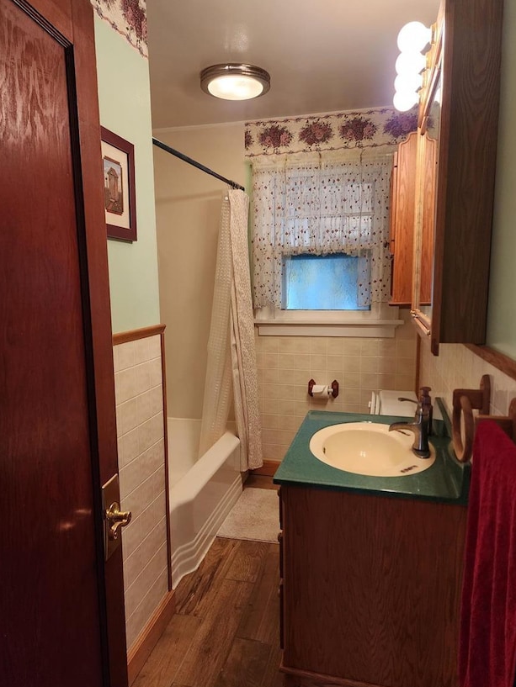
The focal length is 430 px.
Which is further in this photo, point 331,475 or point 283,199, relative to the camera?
point 283,199

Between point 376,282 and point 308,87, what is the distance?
4.02ft

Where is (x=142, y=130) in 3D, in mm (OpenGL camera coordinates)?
(-420, 776, -1569)

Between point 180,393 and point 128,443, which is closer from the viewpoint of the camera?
point 128,443

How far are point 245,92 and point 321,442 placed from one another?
75.6 inches

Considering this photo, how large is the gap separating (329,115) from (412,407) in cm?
193

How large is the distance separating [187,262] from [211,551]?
193 centimetres

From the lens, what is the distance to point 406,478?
4.41 ft

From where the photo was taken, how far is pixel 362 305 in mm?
2933

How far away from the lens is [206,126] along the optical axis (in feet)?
9.84

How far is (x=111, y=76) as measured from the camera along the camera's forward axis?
1378 mm

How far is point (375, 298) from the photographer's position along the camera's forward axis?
9.38 ft

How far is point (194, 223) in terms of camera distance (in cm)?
310

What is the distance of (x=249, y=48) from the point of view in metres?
2.01

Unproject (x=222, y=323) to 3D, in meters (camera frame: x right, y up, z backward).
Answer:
(-0.23, 0.13, -2.79)

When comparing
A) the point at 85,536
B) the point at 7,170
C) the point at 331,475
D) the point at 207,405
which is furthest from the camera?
the point at 207,405

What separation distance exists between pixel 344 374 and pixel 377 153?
1459 millimetres

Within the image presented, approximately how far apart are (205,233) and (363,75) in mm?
1379

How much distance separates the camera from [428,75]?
4.16ft

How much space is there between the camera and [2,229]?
2.04 feet

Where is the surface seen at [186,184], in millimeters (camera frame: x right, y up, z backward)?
(-512, 1138, -3078)

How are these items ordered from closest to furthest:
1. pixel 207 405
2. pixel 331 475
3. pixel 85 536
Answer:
pixel 85 536 → pixel 331 475 → pixel 207 405

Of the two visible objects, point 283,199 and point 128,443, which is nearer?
point 128,443
